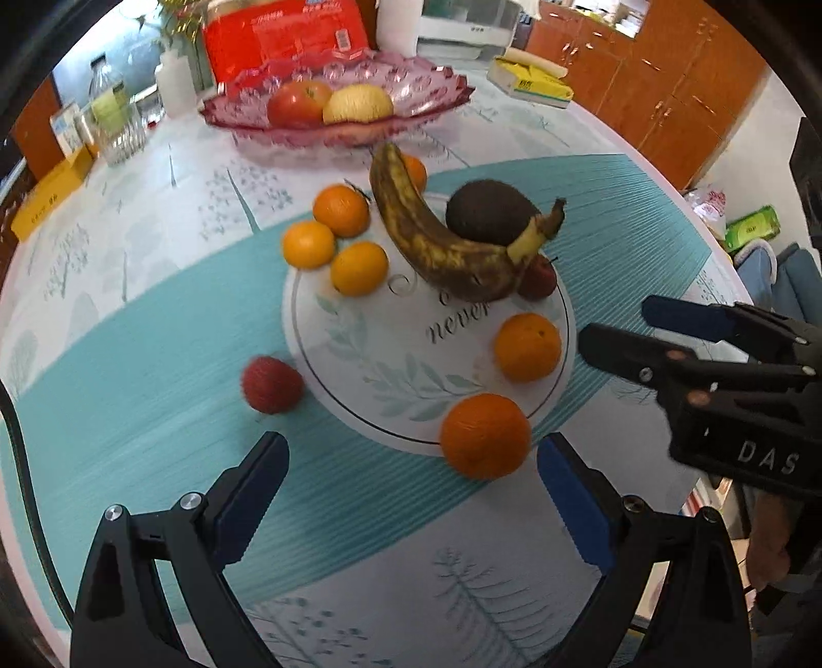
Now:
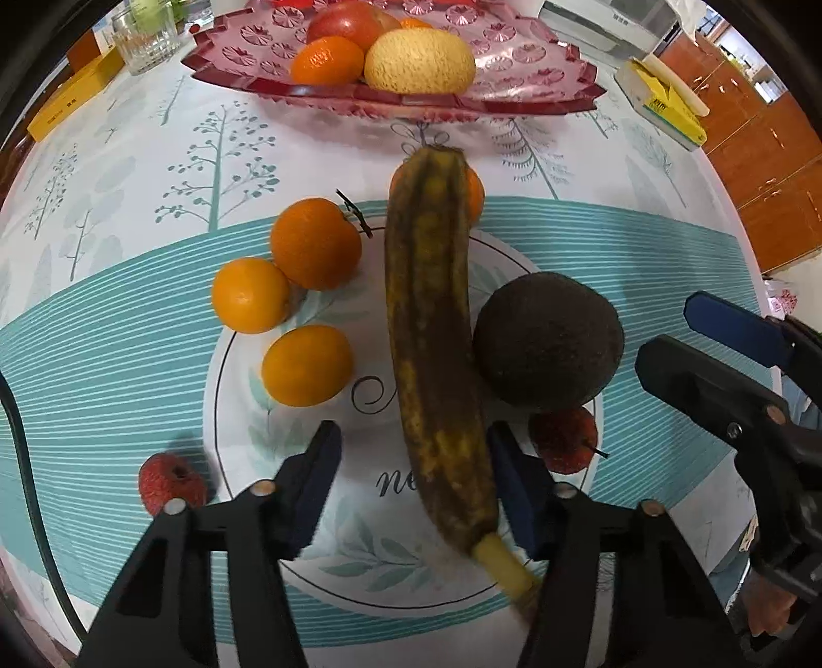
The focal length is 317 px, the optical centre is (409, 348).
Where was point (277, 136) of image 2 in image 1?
[277, 175]
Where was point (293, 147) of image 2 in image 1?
[292, 178]
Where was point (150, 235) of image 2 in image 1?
[202, 248]
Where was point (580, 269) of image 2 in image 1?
hidden
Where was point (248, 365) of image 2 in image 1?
[313, 291]
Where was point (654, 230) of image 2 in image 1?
[547, 166]
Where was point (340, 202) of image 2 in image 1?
hidden
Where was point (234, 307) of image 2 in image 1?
[303, 246]
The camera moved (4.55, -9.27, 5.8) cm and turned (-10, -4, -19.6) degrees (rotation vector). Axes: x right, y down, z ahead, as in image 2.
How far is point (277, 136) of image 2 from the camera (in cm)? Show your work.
Match in image 1: (277, 175)
Lens distortion: too large to triangulate
Depth by eye ≈ 15.4 cm
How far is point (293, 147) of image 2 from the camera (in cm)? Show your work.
Match in image 1: (292, 178)
Lens distortion: too large to triangulate
Depth by eye ≈ 15.4 cm
